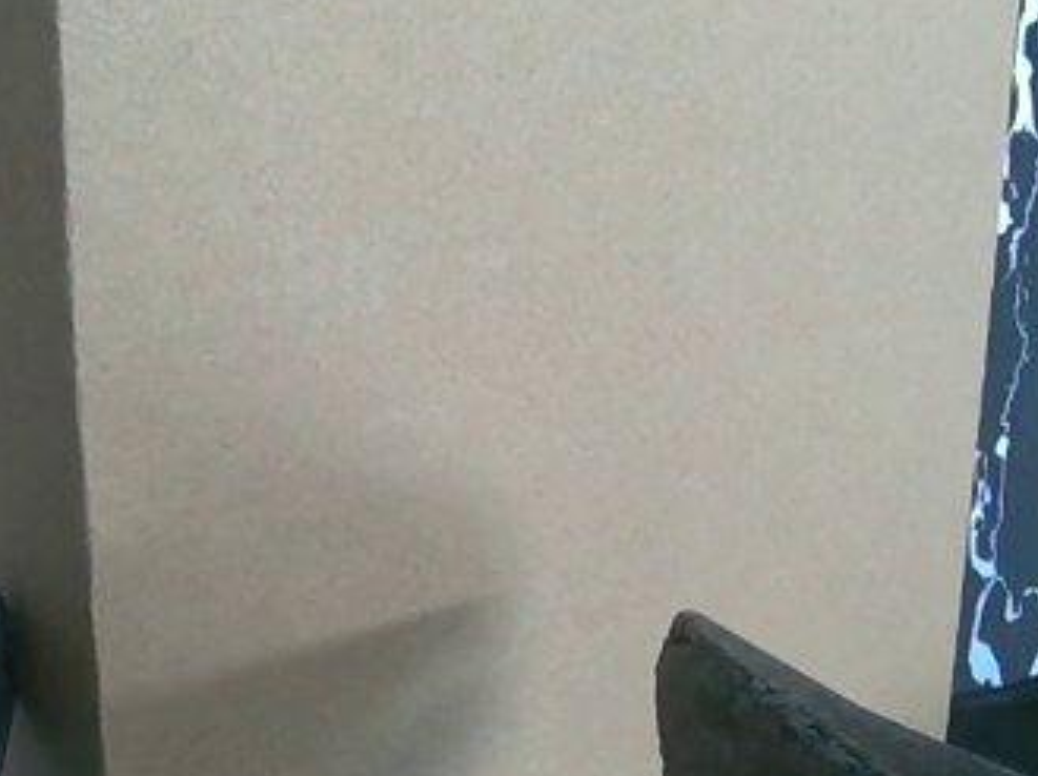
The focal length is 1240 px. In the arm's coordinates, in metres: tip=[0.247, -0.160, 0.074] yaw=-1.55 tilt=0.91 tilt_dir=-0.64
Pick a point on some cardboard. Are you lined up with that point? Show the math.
Cardboard: pixel (446, 140)
Spot straight below the gripper: (327, 638)
Offset right in the picture: about 0.014 m
Offset up in the picture: about 0.058 m
Picture right, in the arm's axes = (cos(yaw), sin(yaw)) = (cos(-1.55), sin(-1.55)) = (0.021, -1.000)
Picture up, in the arm's axes = (-sin(yaw), cos(yaw)) = (1.000, 0.021)
Move = offset right * picture right + offset up * picture up = 0.014 * (0.021, -1.000) + 0.058 * (1.000, 0.021) = (0.058, -0.013) m
Goal = tip + move = (0.247, -0.160) + (0.058, -0.013) = (0.305, -0.173) m
Distance to move = sqrt(0.058^2 + (-0.013)^2) = 0.059 m
Lined up (within 0.02 m)? 0.059 >= 0.02, so no
